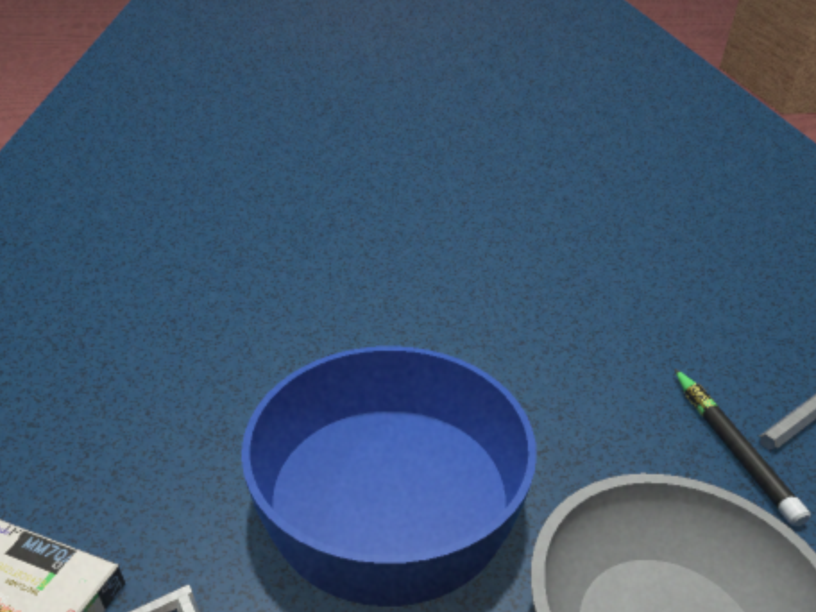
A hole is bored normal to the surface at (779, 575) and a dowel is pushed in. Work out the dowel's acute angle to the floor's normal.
60 degrees
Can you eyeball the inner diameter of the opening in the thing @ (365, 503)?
3.9 inches
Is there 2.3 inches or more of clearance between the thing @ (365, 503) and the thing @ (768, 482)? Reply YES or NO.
YES
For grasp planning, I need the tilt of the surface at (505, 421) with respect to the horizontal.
83 degrees
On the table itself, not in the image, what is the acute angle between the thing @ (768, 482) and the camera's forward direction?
15 degrees
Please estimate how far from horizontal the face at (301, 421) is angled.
78 degrees
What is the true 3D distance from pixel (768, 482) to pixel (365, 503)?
6.2 inches
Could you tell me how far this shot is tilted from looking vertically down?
54 degrees
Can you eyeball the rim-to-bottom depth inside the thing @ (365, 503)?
1.2 inches
